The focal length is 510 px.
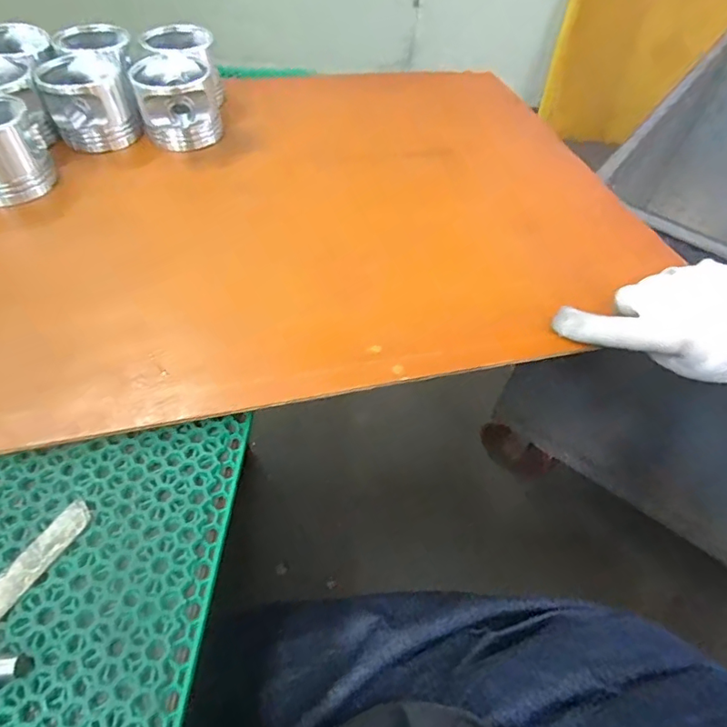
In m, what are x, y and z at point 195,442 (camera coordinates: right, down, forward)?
(-0.111, 0.052, 0.335)

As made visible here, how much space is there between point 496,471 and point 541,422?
0.775 ft

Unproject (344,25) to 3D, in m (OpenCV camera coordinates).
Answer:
(-0.059, -1.072, 1.606)

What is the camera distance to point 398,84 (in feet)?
2.057

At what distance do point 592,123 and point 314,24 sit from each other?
1073mm

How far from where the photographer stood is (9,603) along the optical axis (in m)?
0.270

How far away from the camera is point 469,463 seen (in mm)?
1072

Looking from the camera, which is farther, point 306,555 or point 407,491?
point 407,491

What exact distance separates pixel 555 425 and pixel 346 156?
56.1 centimetres

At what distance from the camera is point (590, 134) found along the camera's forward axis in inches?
76.62

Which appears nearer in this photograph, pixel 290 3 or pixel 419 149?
pixel 419 149

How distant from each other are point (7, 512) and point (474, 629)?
336mm

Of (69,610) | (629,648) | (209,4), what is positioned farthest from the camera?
(209,4)

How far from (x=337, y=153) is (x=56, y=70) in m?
0.287

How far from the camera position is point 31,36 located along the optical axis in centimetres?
54.6

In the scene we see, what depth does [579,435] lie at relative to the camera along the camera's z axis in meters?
0.838

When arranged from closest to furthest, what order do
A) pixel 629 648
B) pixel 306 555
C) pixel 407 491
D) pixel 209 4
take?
pixel 629 648, pixel 306 555, pixel 407 491, pixel 209 4

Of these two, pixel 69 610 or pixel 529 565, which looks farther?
pixel 529 565

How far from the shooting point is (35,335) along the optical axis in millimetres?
369

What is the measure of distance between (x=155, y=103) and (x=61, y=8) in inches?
41.55

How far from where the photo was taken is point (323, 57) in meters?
1.658

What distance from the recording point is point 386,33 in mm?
1649

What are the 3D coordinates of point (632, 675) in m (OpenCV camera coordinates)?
(0.162, 0.189, 0.306)
